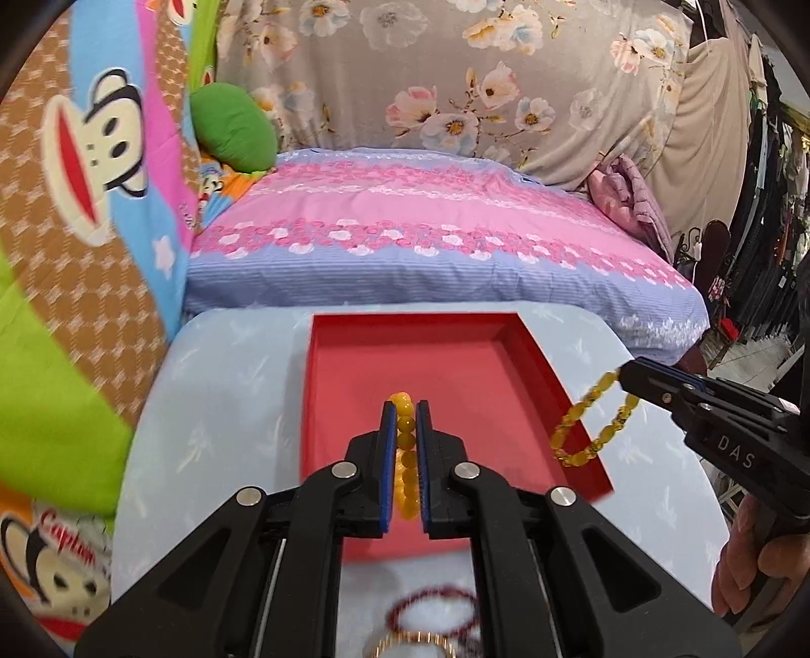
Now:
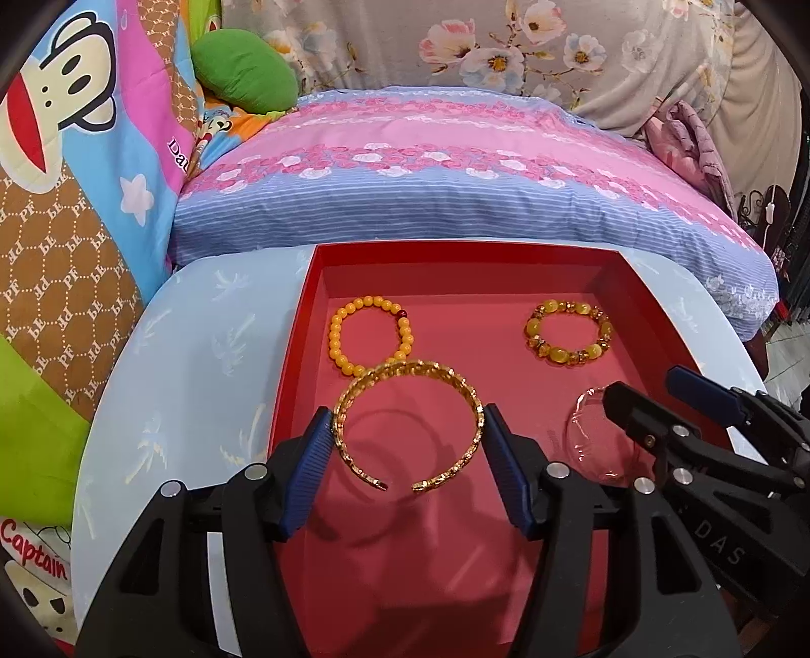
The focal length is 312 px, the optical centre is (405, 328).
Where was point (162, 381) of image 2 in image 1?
[201, 400]
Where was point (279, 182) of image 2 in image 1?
[274, 254]
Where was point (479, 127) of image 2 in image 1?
[430, 199]
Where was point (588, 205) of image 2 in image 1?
[508, 272]
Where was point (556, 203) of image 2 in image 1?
[481, 273]
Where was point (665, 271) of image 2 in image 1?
[570, 319]
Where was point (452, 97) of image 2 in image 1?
[411, 162]
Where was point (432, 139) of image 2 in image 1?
[390, 215]
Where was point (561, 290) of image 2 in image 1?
[476, 340]
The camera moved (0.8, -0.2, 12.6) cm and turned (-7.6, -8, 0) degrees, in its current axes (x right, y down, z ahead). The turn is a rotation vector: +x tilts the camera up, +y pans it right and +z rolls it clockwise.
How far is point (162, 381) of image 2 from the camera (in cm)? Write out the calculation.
Same point in image 1: (201, 400)
Lens distortion: too large to triangulate
Depth by eye ≈ 17.9 cm
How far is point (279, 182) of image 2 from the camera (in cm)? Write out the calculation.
Same point in image 1: (274, 254)
Lens distortion: too large to triangulate
Depth by eye ≈ 30.6 cm
